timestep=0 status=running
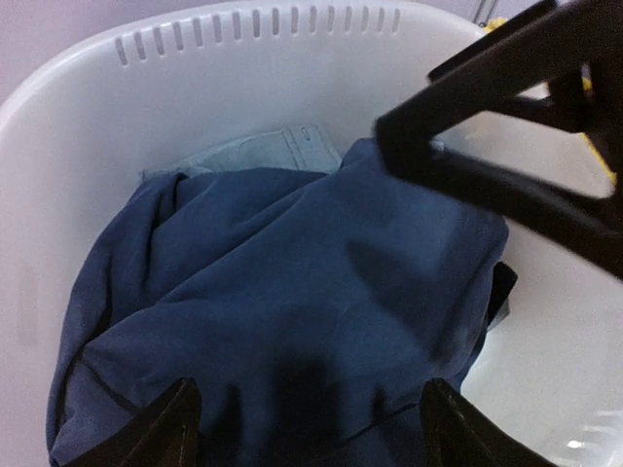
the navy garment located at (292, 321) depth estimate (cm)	14.3
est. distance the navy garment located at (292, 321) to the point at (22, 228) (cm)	14.9
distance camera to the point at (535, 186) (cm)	6.2
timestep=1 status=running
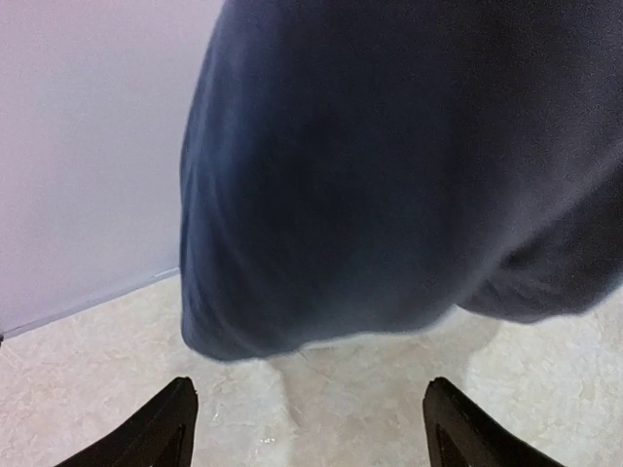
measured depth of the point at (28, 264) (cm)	38.6
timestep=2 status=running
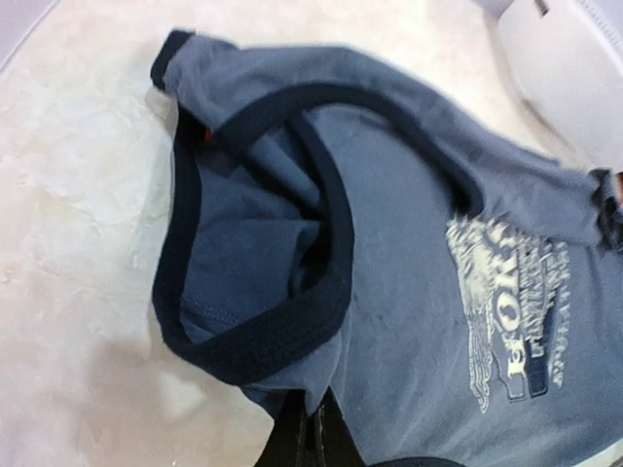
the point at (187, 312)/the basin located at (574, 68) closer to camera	point at (187, 312)
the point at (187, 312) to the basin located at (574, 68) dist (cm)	43.9
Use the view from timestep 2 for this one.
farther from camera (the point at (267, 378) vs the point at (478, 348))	point at (478, 348)
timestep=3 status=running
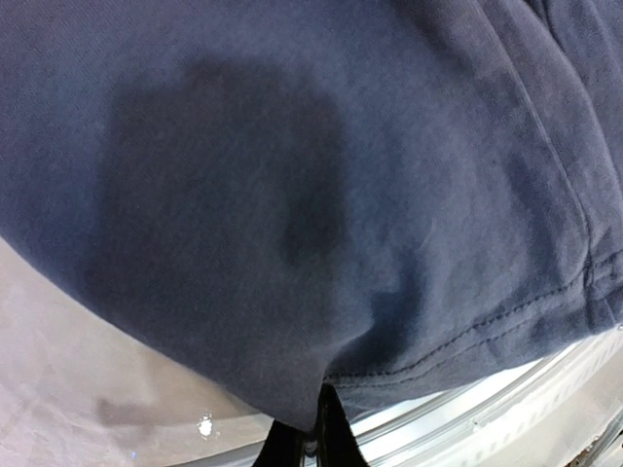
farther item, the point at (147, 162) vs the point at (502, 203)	point at (502, 203)
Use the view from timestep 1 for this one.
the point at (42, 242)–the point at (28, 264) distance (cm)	5.0
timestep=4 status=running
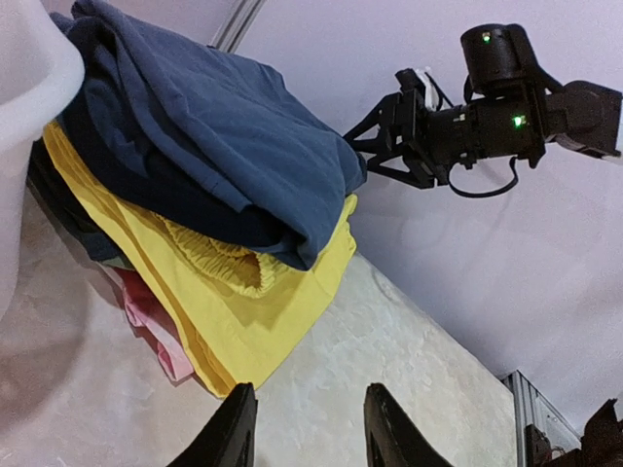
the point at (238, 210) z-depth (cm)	14.5
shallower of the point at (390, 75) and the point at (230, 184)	point at (230, 184)
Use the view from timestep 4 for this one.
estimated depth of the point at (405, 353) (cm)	33.2
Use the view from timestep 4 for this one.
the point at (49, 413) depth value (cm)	11.8
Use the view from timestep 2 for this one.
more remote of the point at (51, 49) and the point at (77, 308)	point at (51, 49)
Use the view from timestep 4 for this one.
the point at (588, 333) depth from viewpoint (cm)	38.3
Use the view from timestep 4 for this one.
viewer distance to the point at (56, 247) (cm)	18.7
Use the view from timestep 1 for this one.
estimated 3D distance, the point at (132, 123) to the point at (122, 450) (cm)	41.9
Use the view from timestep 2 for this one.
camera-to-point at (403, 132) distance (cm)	23.3
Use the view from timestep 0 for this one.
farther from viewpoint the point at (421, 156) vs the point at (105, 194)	point at (105, 194)
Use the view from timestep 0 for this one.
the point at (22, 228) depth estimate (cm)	12.9
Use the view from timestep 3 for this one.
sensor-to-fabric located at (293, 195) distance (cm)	5.8
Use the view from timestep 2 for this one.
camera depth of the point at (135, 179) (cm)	17.5
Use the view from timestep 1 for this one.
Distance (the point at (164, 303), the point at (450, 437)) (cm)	47.1
